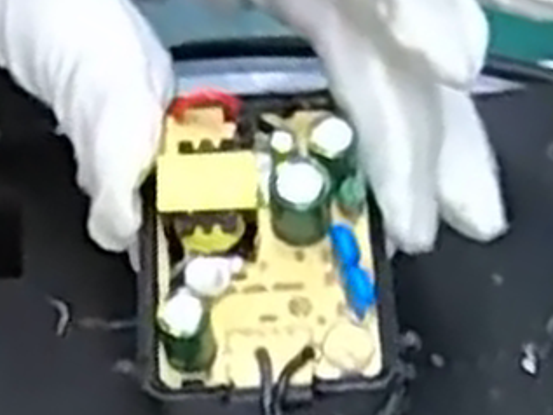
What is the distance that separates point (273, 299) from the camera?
222 mm

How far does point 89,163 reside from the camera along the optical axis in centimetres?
23.5

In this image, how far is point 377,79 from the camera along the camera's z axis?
228 millimetres

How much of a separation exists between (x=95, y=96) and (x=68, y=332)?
0.220ft

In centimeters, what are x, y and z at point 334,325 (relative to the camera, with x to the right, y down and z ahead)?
(0.9, 1.9, 22.1)

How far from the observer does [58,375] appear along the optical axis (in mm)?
282

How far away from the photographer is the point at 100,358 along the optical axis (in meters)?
0.282

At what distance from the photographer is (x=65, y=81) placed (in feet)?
0.789

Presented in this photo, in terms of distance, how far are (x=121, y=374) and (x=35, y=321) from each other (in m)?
0.021

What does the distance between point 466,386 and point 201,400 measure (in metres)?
0.077

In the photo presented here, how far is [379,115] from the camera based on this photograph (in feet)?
0.745

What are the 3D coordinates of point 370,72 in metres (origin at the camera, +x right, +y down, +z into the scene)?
(0.016, -0.022, 0.228)

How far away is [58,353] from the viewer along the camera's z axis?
0.930ft

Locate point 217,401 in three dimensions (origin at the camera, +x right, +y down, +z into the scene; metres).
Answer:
(-0.009, 0.030, 0.214)

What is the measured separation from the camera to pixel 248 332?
0.722 ft
